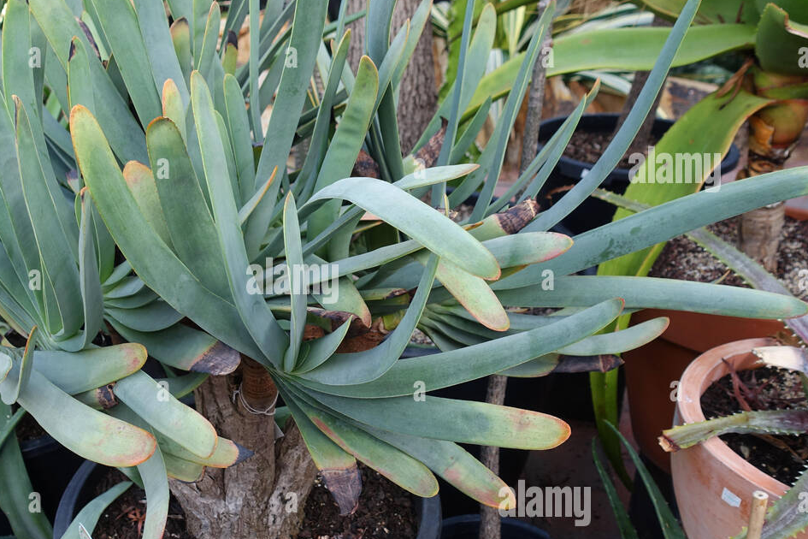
Prompt: How long is the aloe leaf near x=477, y=356 in actual size, in cm?
Response: 28.3 centimetres

Prompt: From where this photo was taken, how far away is the aloe leaf near x=477, y=356, in cm?
Response: 82.6 centimetres

